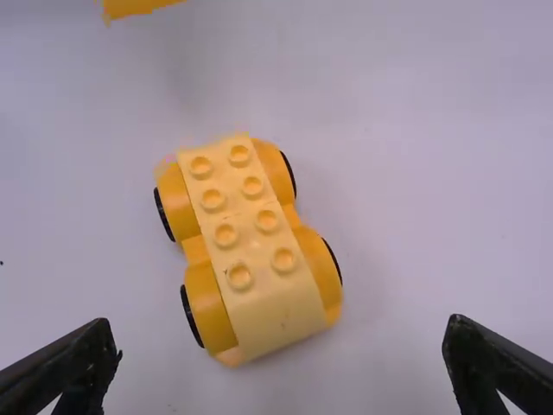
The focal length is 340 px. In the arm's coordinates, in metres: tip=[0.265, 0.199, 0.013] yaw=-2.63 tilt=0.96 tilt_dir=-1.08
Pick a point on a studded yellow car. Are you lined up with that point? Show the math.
Studded yellow car: pixel (250, 250)
Where the gripper would land if lowered vertically: (278, 348)
Error right in the image ≈ -0.010 m
Error up in the image ≈ 0.031 m
Image right, in the arm's axes = (cos(yaw), sin(yaw)) = (cos(-2.63), sin(-2.63)) = (-0.872, -0.490)
Image up, in the arm's axes = (-sin(yaw), cos(yaw)) = (0.490, -0.872)
Move = error right × image right + error up × image up = -0.010 × (-0.872, -0.490) + 0.031 × (0.490, -0.872) = (0.024, -0.022) m
Target = tip + move = (0.265, 0.199) + (0.024, -0.022) = (0.289, 0.177) m
Length of the move = √(0.024² + (-0.022)²) = 0.033 m
Lined up (within 0.02 m)? 0.033 ≥ 0.02, so no
